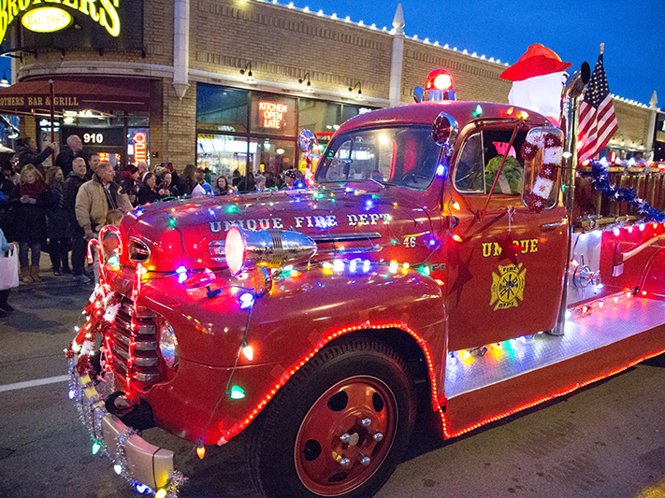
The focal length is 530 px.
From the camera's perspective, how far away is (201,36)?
1378 cm

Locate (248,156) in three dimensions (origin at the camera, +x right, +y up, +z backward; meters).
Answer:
(-2.43, 2.68, -15.29)

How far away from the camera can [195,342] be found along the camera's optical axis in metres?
2.33

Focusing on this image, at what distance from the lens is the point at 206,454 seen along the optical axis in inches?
130

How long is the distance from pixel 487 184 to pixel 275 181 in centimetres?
1068

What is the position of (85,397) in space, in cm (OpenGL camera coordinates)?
(-127, -76, -272)

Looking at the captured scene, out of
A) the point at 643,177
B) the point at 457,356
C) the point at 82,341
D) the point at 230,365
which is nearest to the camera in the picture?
the point at 230,365

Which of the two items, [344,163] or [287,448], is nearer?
[287,448]

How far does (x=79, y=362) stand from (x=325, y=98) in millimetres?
14208

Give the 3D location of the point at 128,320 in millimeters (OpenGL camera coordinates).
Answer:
(-1064, -376, -2771)

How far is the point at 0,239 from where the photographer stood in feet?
21.2

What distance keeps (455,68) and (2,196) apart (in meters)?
15.7

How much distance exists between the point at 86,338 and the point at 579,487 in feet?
9.74

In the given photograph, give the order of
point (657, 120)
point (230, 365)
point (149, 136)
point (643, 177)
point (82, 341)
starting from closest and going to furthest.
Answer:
point (230, 365)
point (82, 341)
point (643, 177)
point (149, 136)
point (657, 120)

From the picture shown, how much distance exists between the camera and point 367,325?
2.58m

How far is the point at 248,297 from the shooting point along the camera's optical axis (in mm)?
2388

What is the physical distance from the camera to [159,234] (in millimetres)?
2775

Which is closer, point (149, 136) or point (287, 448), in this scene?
point (287, 448)

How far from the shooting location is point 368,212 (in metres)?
3.19

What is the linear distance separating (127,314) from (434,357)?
1.66 metres

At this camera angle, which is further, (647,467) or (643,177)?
(643,177)

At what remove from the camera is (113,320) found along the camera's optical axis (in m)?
2.86

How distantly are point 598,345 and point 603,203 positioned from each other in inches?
67.4
